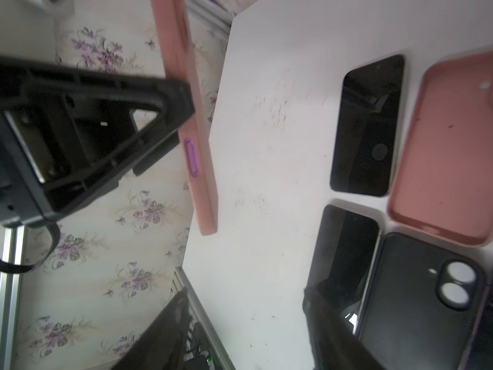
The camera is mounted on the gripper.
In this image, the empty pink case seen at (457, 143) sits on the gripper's right.
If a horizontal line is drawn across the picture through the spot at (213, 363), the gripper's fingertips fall above it.
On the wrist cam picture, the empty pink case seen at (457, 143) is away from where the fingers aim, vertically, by 0.03 m up.
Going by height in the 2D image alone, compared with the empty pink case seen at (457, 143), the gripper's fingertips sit lower.
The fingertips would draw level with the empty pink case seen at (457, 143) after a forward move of 0.12 m.
